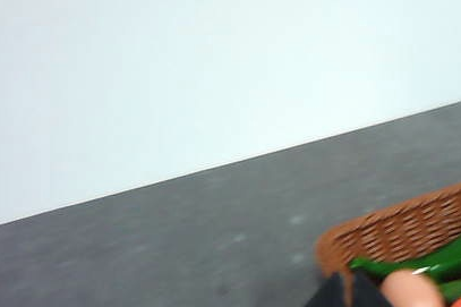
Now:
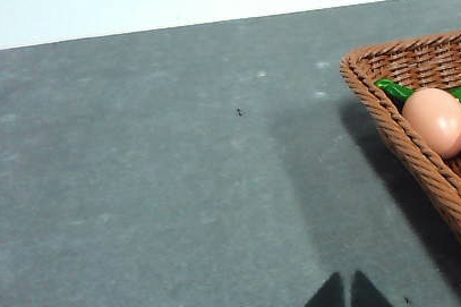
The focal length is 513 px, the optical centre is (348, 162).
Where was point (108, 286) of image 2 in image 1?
out of view
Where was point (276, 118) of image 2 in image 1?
[260, 294]
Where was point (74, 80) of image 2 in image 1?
[55, 266]
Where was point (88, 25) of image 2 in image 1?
[64, 196]
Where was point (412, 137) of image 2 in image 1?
out of view
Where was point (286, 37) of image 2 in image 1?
[258, 188]
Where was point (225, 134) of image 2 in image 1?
out of view
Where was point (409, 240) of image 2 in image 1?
out of view
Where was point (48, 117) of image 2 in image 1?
out of view
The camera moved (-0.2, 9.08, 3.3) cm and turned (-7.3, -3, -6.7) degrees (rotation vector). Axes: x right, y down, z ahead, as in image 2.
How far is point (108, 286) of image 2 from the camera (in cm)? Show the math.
In image 1: out of view, so can't triangulate
Depth by eye ≈ 29.6 cm
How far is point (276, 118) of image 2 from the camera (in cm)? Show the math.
In image 1: (260, 294)
Lens distortion: small
Without the rotation = (260, 294) rotated by (7.3, 3, 6.7) degrees = (279, 216)
Parallax in y = 216 - 118 = 98 px
Pixels from centre = 216 - 162 = 54 px
Depth = (focal length · move down - pixels from centre · move ahead) / parallax = (513 · 9.08 - 54 · 3.3) / 98 = (4658.04 - 178.2) / 98 = 4479.84 / 98 = 45.7 cm
